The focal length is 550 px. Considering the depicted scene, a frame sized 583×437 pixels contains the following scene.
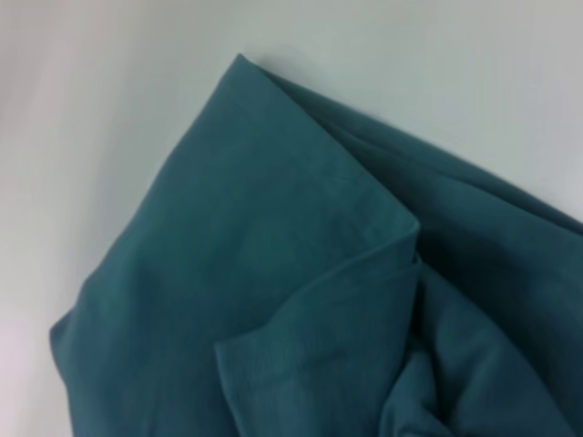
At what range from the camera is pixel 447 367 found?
195mm

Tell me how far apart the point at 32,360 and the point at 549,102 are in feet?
1.172

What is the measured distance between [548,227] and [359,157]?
8.6cm

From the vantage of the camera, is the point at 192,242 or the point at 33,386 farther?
the point at 33,386

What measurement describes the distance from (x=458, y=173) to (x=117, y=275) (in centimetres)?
15.7

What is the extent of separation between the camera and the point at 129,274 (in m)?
0.250

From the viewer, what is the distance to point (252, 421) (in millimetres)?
204

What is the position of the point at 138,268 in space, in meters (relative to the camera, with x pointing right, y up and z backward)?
(-0.071, -0.022, -0.250)

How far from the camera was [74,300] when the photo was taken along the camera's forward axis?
1.206ft

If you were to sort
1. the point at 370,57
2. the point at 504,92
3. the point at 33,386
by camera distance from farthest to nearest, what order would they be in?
the point at 33,386
the point at 370,57
the point at 504,92

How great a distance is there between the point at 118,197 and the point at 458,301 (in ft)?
0.786

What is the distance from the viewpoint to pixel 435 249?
0.224 metres

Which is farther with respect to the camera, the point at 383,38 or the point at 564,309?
the point at 383,38

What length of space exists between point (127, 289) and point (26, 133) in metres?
0.261

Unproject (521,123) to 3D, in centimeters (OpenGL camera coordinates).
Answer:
(9.2, 4.0, -22.9)

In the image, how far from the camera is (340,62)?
0.284 meters

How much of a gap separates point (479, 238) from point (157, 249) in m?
0.141

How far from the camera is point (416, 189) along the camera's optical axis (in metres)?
0.233

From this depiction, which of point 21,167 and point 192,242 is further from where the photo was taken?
point 21,167

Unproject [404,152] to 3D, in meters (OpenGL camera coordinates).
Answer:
(0.047, 0.030, -0.243)

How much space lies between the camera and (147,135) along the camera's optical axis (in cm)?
35.8

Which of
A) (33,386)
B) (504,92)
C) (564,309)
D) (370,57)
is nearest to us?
(564,309)

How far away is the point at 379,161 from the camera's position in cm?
24.6
